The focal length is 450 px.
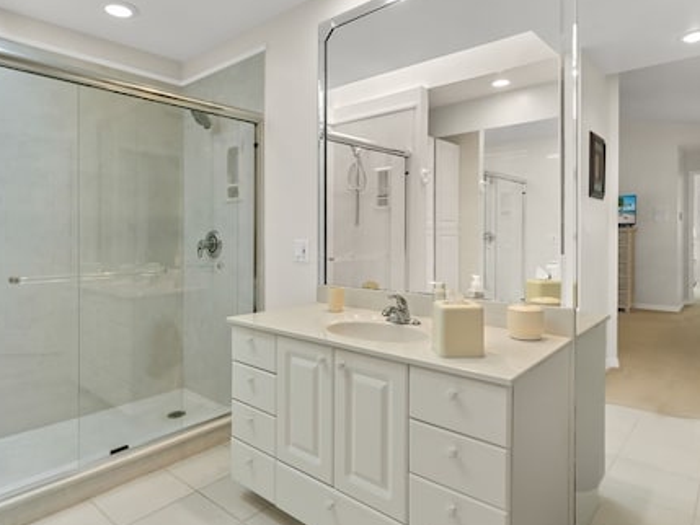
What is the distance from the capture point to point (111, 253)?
2679 mm

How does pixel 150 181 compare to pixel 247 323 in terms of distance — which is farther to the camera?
pixel 150 181

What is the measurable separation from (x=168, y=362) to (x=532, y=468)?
2.34 m

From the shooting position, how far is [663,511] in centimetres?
148

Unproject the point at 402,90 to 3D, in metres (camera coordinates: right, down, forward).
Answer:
(0.23, -0.78, 2.02)

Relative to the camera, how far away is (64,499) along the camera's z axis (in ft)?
6.25

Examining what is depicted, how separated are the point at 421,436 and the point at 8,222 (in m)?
2.39

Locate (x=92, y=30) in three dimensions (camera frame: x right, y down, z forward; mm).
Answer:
(-1532, -1384, 2623)

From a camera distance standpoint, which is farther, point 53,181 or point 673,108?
point 53,181

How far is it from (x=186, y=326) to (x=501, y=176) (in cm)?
221

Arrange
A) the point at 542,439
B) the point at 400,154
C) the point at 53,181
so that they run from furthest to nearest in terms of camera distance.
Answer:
the point at 53,181
the point at 400,154
the point at 542,439

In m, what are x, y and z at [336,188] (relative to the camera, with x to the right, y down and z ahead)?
(-0.07, -0.38, 2.28)

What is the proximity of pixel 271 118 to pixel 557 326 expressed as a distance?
1.83 m

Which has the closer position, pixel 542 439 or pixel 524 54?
pixel 542 439

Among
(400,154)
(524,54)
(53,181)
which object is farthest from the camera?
(53,181)

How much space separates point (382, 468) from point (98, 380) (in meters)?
1.99

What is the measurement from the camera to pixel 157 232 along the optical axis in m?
2.88

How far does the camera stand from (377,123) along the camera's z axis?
213 centimetres

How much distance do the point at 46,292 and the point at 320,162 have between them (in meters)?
1.68

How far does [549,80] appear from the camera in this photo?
161 cm

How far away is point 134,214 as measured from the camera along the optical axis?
2.79 m

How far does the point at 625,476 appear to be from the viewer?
1532 millimetres

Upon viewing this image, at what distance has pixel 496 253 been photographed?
1.75 metres
